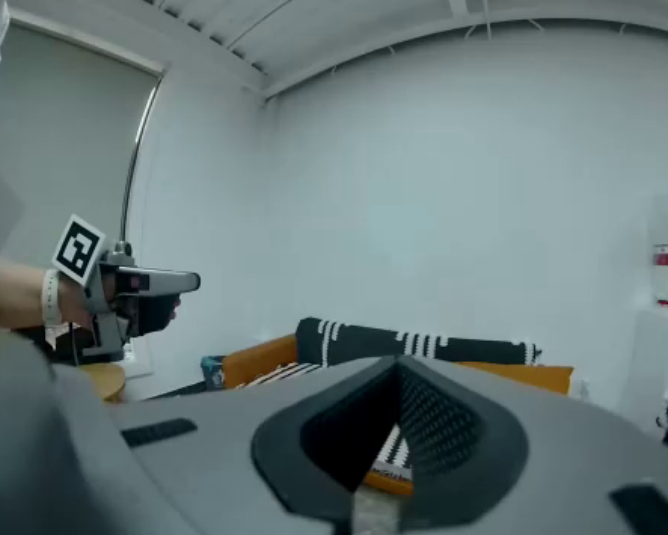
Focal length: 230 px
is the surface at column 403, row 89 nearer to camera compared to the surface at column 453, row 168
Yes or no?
No.
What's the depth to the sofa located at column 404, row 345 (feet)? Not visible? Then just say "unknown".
4.1 ft.
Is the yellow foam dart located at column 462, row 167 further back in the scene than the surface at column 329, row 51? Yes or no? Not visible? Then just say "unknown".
unknown
